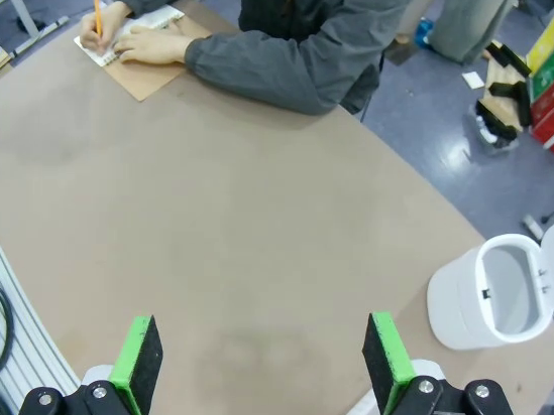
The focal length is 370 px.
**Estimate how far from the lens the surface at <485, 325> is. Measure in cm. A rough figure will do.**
roughly 36cm

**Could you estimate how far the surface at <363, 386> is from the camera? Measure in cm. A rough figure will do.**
roughly 44cm

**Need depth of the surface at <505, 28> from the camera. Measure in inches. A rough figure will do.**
roughly 89in

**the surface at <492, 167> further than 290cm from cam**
no

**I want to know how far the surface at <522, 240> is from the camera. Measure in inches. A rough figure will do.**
roughly 16in

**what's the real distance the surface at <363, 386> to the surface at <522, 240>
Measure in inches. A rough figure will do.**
roughly 11in

